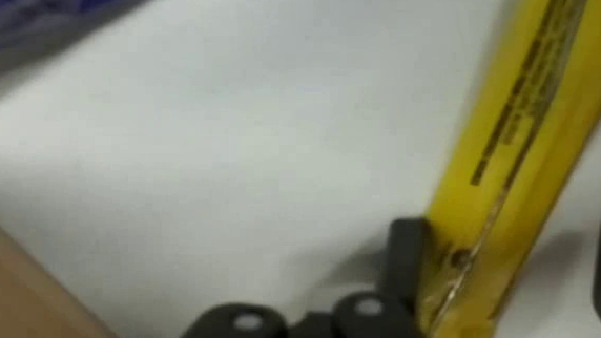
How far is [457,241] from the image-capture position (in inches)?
6.41

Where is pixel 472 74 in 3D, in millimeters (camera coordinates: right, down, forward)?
(33, -18, 147)

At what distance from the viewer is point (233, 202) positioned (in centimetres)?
15.4

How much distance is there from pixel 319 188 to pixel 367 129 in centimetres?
1.6

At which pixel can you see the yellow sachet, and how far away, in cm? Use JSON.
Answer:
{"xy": [533, 144], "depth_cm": 15.2}

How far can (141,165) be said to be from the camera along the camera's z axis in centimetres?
14.6

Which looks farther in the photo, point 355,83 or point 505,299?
point 505,299

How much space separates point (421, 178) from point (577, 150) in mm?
33

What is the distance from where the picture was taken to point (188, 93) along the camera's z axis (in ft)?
0.461

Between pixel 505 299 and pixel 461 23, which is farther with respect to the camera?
pixel 505 299

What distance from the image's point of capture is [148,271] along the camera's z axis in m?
0.159

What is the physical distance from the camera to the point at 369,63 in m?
0.143

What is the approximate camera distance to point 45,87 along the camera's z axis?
136mm

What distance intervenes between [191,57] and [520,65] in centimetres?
6.1

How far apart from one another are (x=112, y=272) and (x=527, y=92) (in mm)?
89

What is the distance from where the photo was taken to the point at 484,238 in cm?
16.2

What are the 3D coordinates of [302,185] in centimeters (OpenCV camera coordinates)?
(0.1, 0.3, 15.4)
